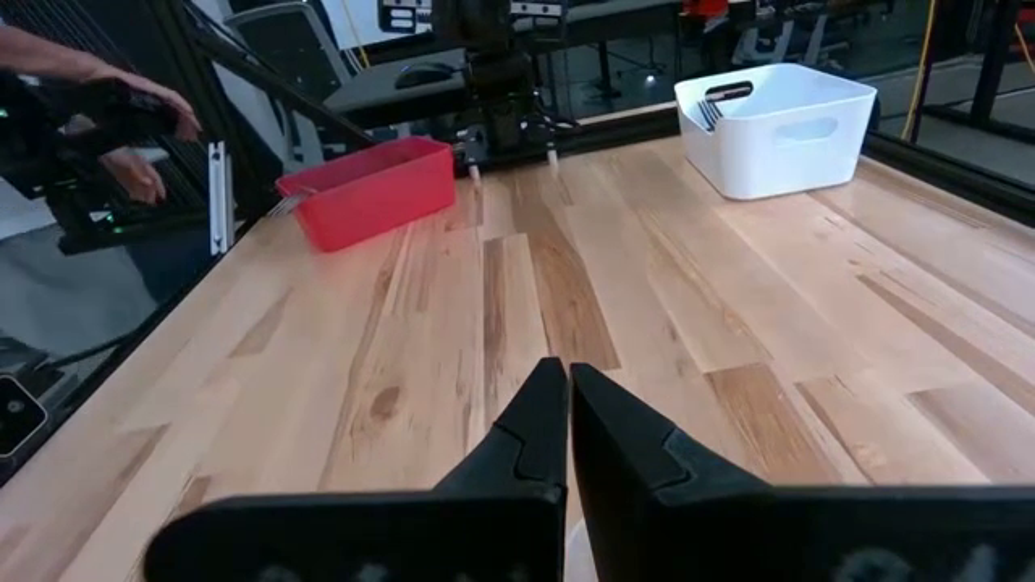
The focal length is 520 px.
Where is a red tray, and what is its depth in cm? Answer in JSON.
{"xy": [382, 186], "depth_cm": 57.3}
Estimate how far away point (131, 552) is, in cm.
27.4
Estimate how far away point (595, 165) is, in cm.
66.5
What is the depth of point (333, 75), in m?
2.01
